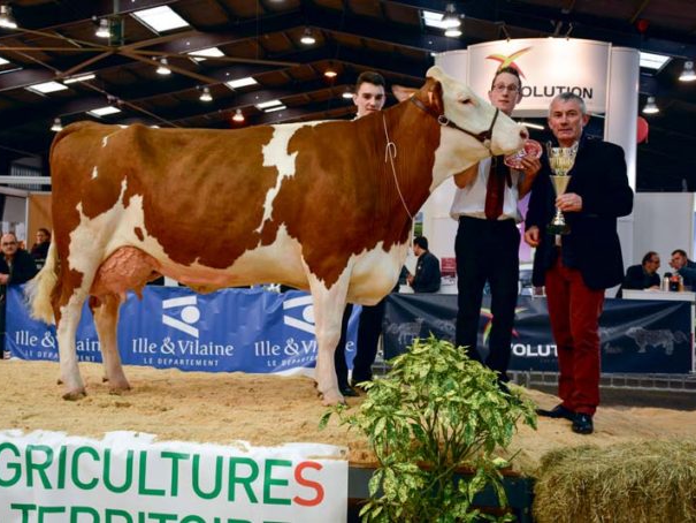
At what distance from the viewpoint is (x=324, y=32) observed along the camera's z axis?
771 inches

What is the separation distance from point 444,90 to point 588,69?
8.10m

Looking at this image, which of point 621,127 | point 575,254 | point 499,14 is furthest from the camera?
point 499,14

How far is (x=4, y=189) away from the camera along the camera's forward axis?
1081cm

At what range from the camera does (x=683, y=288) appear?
11.5 meters

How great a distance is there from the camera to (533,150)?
407cm

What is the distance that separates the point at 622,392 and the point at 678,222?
9.09 metres

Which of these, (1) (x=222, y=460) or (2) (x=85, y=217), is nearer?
(1) (x=222, y=460)

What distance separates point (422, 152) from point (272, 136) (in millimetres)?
920

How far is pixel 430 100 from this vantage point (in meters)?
4.21

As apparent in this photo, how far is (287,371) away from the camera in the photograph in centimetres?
798

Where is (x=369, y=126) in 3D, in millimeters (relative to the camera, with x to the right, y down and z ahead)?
(132, -817, 4376)

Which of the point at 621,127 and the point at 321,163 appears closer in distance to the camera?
the point at 321,163

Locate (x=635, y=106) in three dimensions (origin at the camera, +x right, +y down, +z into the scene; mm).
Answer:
(4646, -2500, 11737)

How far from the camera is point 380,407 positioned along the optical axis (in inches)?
120

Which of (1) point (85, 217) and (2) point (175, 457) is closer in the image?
(2) point (175, 457)

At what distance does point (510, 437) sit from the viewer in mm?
3094

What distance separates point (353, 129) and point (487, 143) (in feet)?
2.63

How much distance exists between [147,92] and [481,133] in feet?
63.3

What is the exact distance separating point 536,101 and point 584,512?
9.22m

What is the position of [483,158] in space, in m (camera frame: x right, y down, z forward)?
(0.79, -0.60, 4.23)

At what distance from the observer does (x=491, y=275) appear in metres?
4.25

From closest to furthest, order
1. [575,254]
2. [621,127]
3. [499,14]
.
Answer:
[575,254] → [621,127] → [499,14]
